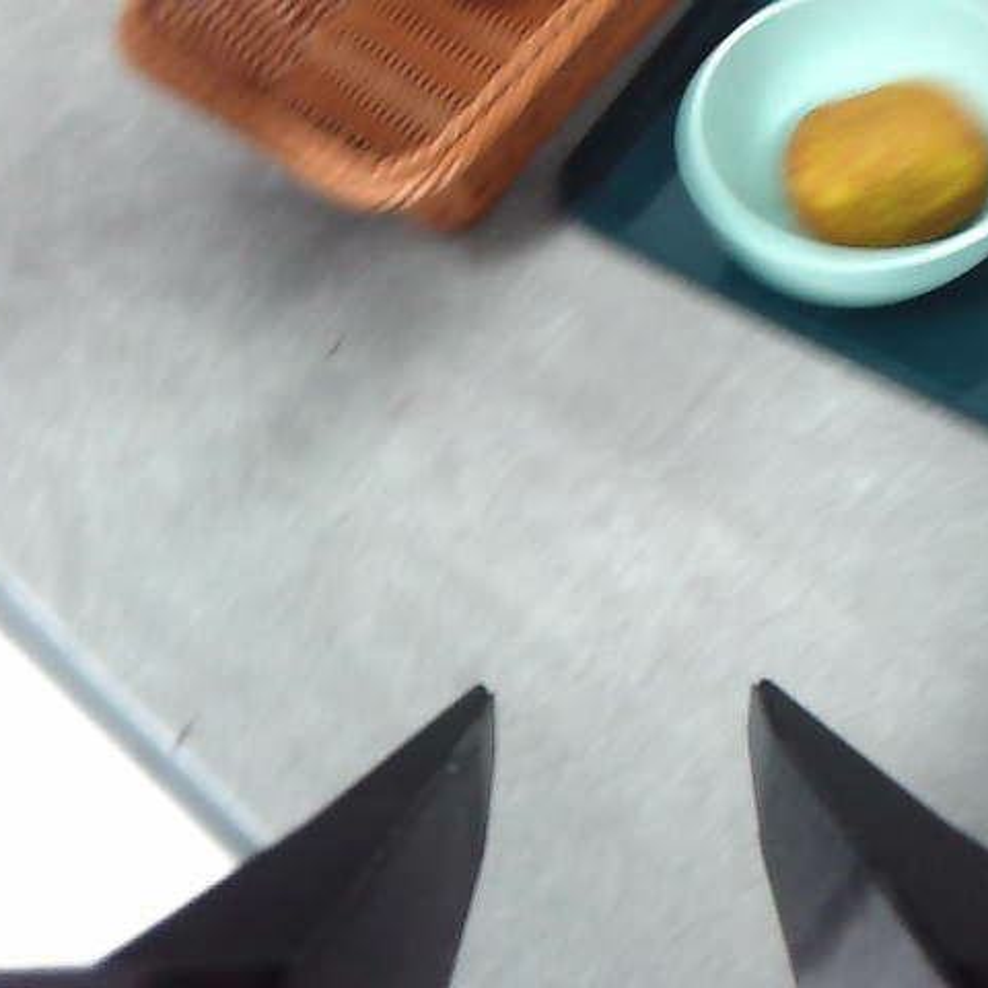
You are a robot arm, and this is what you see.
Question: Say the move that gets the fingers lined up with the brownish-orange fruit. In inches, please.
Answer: Right 3.5 inches / up 2.4 inches.

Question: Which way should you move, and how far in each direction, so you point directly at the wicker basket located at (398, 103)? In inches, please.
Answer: Left 3.8 inches / up 3.3 inches.

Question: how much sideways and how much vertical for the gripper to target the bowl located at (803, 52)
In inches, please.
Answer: Right 2.7 inches / up 3.9 inches.

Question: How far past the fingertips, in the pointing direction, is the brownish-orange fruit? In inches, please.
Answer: 8.7 inches.

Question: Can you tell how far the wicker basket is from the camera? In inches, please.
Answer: 16.4 inches.

